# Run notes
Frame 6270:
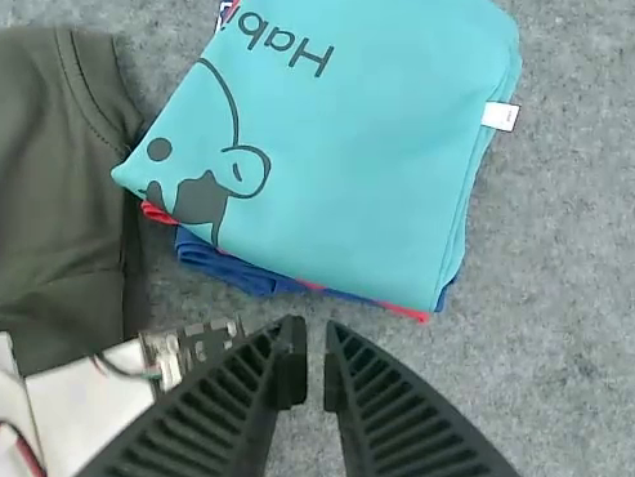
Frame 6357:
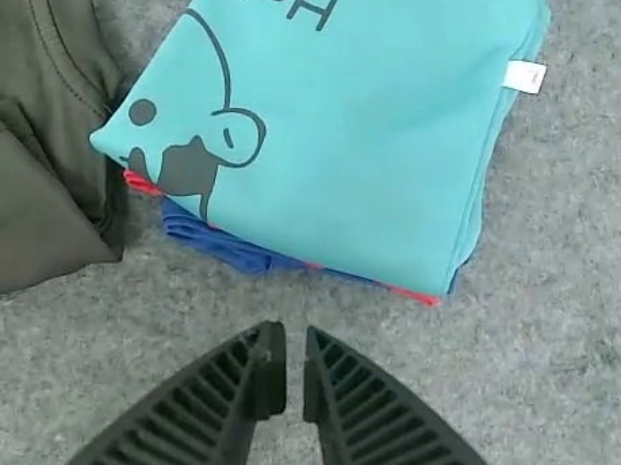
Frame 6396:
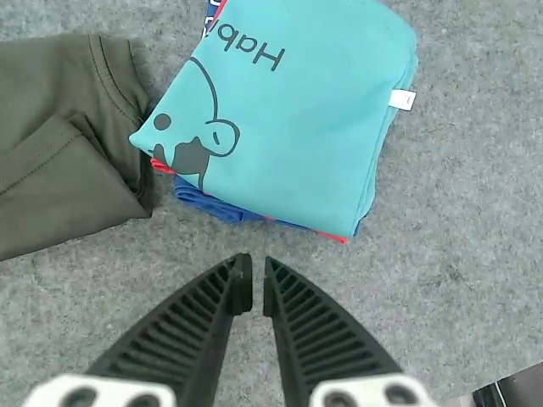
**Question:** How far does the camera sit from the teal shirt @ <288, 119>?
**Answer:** 237 millimetres

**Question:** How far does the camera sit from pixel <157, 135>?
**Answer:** 226 millimetres

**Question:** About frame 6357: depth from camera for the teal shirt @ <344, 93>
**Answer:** 239 millimetres

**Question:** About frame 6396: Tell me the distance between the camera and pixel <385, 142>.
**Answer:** 326 millimetres

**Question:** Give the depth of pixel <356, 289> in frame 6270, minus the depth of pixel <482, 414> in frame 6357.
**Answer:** -56 millimetres

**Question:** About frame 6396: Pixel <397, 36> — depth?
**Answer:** 252 millimetres

